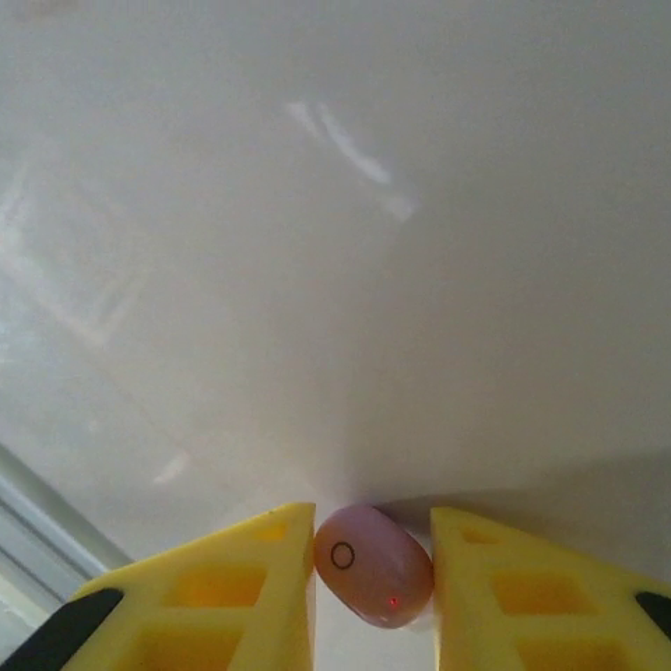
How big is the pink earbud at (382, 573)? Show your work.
Physical span ≈ 2.0 cm
Edge pixels: (323, 524), (422, 607)
Span in pixels = √((422 − 323)² + (607 − 524)²) = 129 px
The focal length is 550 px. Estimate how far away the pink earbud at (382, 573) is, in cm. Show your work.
Depth = focal length × physical span ÷ span in pixels = 550 × 2.0 ÷ 129 = 8.5 cm
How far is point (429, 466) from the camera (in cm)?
8.7
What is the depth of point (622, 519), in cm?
7.9
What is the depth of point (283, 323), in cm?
8.4
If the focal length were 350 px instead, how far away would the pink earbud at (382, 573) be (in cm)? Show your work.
Depth = focal length × physical span ÷ span in pixels = 350 × 2.0 ÷ 129 = 5.4 cm
